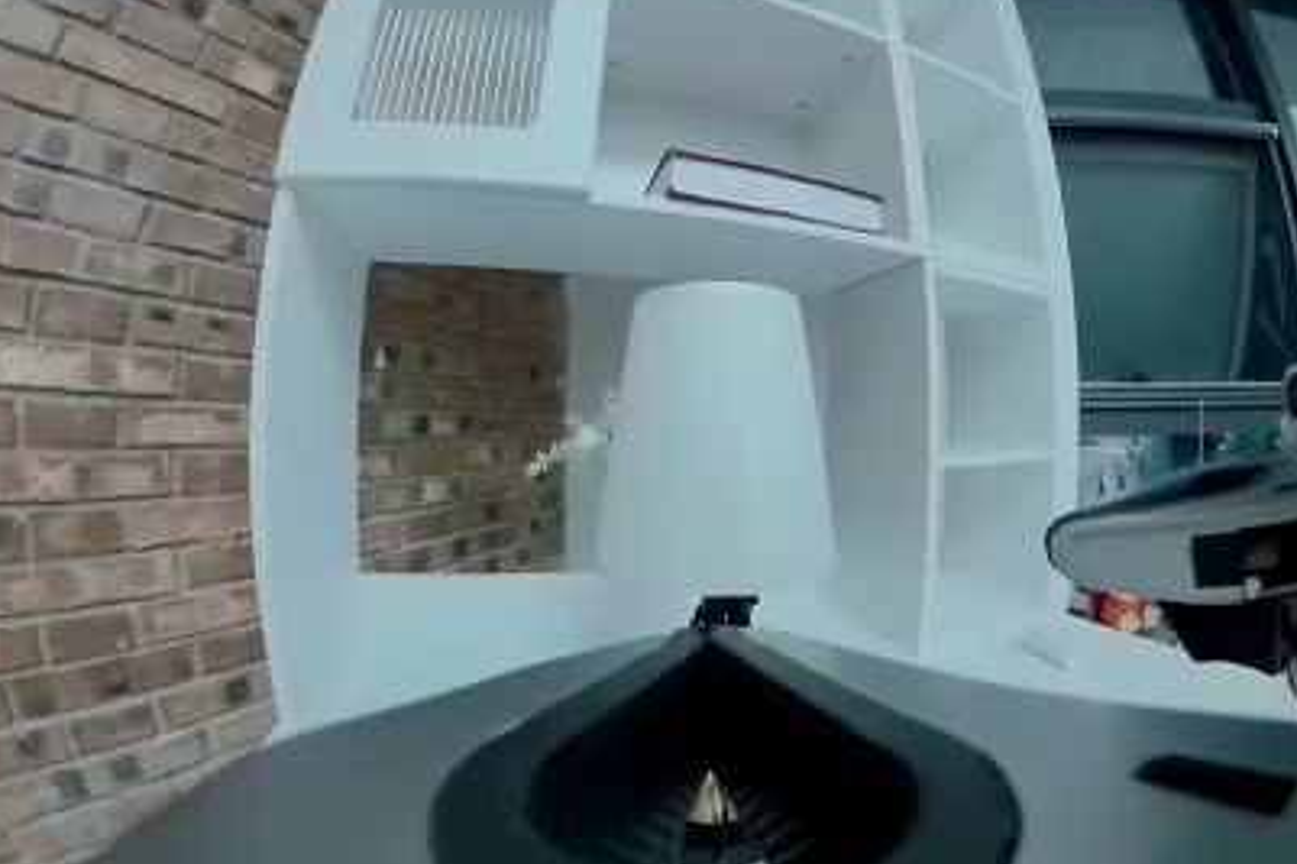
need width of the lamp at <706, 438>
4.8 in.

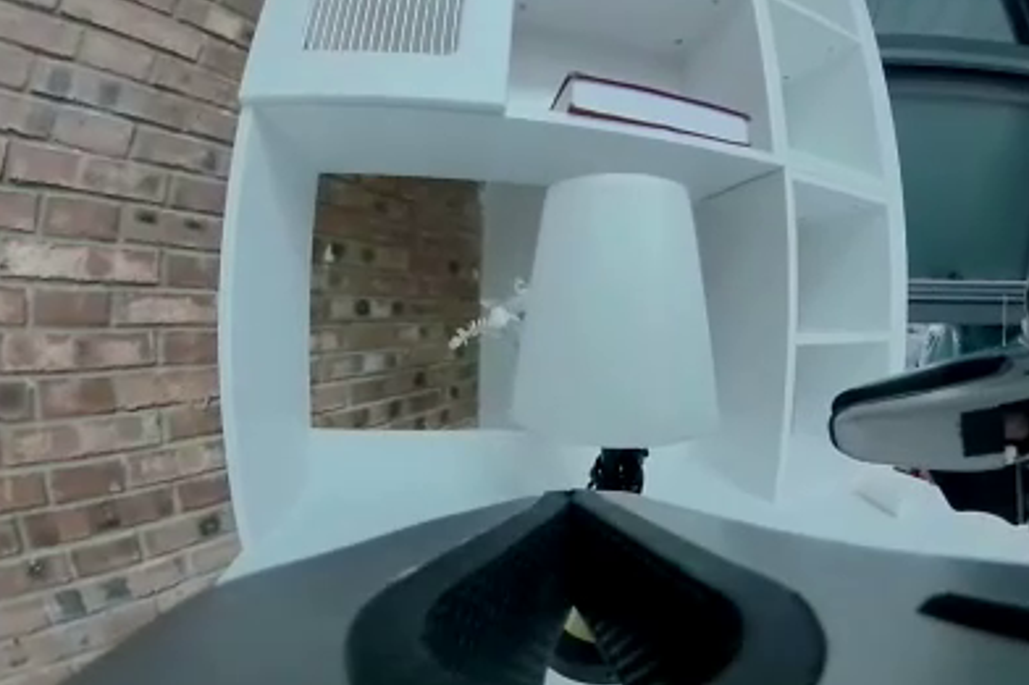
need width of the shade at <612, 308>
4.6 in.

